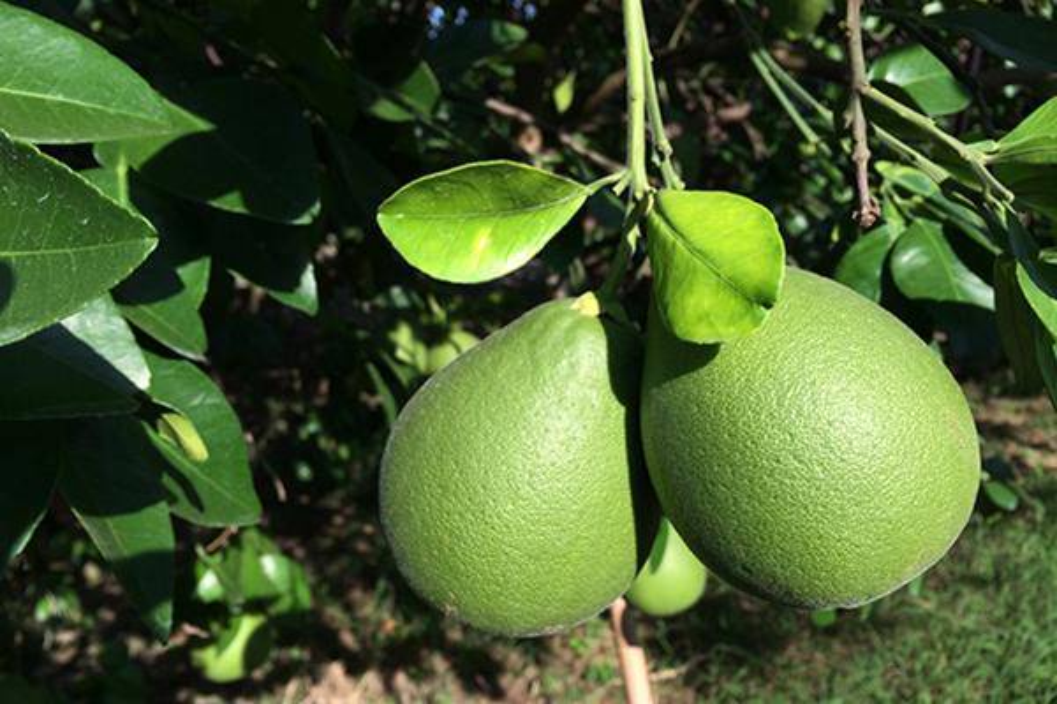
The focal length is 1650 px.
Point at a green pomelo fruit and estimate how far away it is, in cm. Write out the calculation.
Position in the image: (811, 449)
Edges: (645, 382), (969, 513)
Size in pixels = √((969 − 645)² + (513 − 382)²) = 349 px
Actual size ≈ 13.5 cm
Distance from the camera = focal length × actual size ÷ size in pixels = 1650 × 13.5 ÷ 349 = 63.8 cm
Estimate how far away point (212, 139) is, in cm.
79.5
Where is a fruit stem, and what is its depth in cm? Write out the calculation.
Position in the image: (657, 120)
Edges: (640, 6), (673, 189)
Size in pixels = √((673 − 640)² + (189 − 6)²) = 186 px
Actual size ≈ 7.9 cm
Distance from the camera = focal length × actual size ÷ size in pixels = 1650 × 7.9 ÷ 186 = 70.1 cm
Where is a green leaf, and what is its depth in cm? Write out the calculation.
Position in the image: (124, 513)
Edges: (92, 421), (166, 638)
Size in pixels = √((166 − 92)² + (638 − 421)²) = 229 px
Actual size ≈ 11.0 cm
Distance from the camera = focal length × actual size ÷ size in pixels = 1650 × 11.0 ÷ 229 = 79.3 cm
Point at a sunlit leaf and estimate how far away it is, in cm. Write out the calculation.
Position in the image: (478, 219)
Edges: (386, 234), (585, 199)
Size in pixels = √((585 − 386)² + (234 − 199)²) = 202 px
Actual size ≈ 8.1 cm
Distance from the camera = focal length × actual size ÷ size in pixels = 1650 × 8.1 ÷ 202 = 66.2 cm
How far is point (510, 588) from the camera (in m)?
0.670
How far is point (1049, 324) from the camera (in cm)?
62.9
